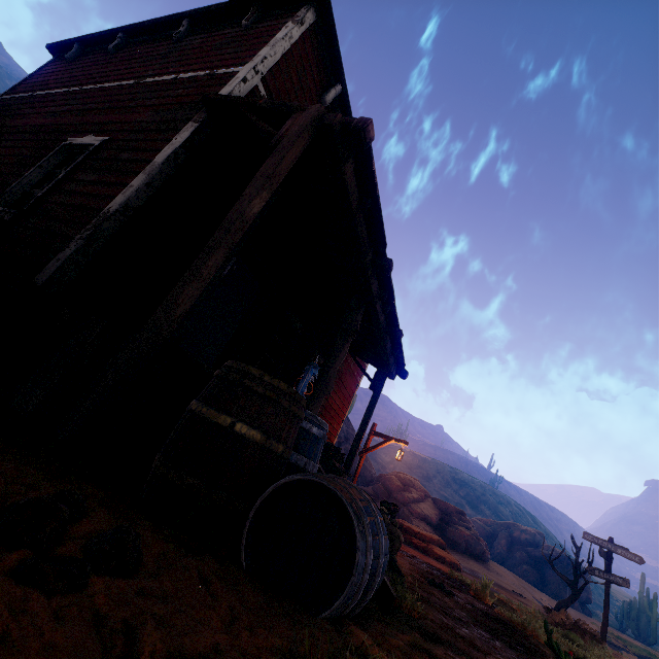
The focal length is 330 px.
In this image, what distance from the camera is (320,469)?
2.99 metres

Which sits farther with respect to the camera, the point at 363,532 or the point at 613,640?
the point at 613,640

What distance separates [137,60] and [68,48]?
4.04 metres

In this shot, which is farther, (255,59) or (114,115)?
(114,115)

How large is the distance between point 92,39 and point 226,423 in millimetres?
10967

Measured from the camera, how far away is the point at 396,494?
26062 mm

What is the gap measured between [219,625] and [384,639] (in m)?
1.01

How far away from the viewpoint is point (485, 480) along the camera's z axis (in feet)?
250

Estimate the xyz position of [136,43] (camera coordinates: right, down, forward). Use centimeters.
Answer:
(-428, -634, 731)

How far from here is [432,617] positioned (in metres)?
2.87

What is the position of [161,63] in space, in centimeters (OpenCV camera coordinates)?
(-305, -482, 597)

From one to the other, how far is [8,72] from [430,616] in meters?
116

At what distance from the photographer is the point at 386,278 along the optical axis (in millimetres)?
5238

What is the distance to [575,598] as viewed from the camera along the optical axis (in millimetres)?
13820

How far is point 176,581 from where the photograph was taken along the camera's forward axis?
1196mm

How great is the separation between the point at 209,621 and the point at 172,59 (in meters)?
7.97

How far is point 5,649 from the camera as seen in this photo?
0.63 meters

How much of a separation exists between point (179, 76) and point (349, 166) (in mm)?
3922

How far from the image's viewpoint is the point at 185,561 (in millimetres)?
1320

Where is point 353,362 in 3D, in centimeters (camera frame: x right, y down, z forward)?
(84, 116, 1144)

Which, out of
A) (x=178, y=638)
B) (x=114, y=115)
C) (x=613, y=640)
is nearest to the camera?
(x=178, y=638)

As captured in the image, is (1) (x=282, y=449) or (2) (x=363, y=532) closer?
(2) (x=363, y=532)

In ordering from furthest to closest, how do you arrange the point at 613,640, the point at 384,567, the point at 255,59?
the point at 613,640
the point at 255,59
the point at 384,567
